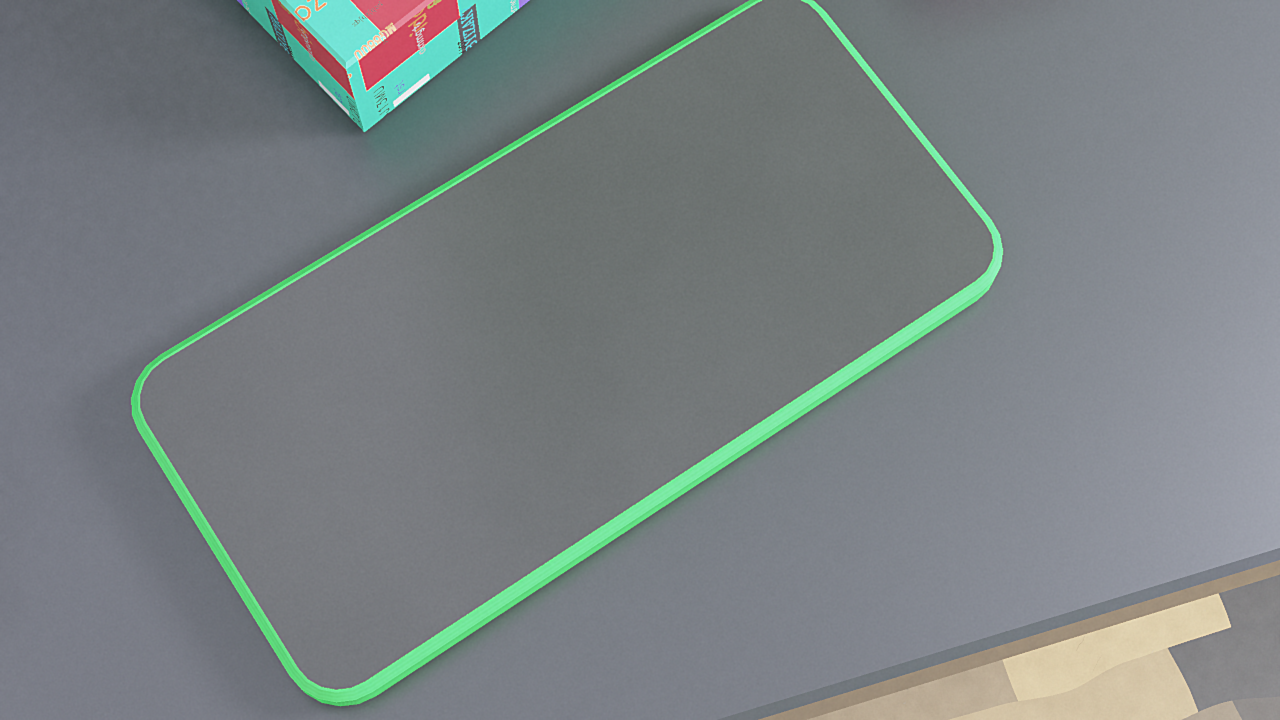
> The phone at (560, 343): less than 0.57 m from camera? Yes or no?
yes
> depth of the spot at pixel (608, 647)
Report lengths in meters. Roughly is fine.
0.35
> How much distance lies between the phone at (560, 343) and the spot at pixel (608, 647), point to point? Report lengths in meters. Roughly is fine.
0.06
